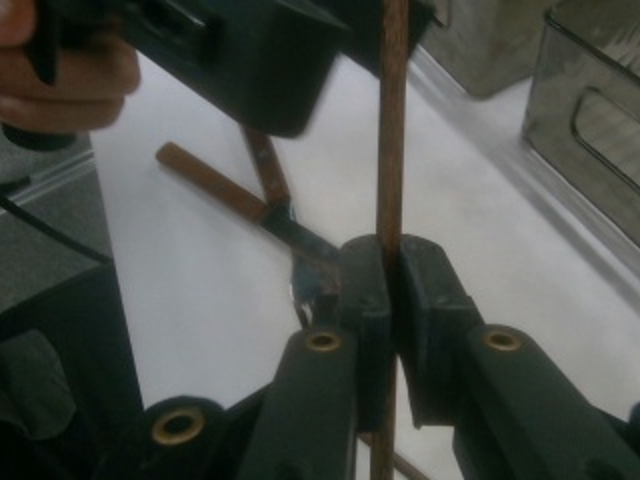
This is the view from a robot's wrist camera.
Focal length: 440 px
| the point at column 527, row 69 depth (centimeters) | 26 |
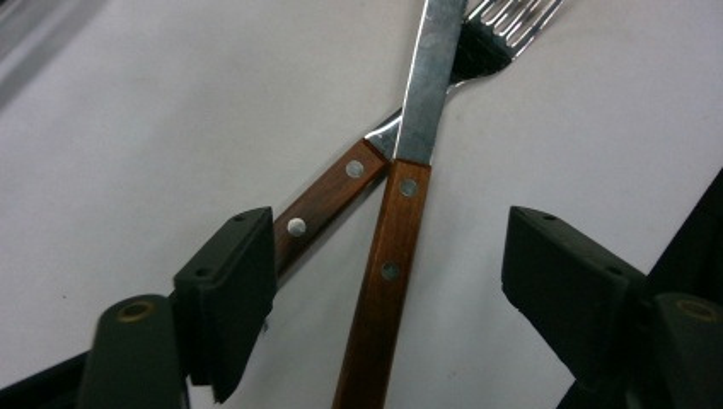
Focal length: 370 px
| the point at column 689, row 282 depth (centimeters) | 13 |
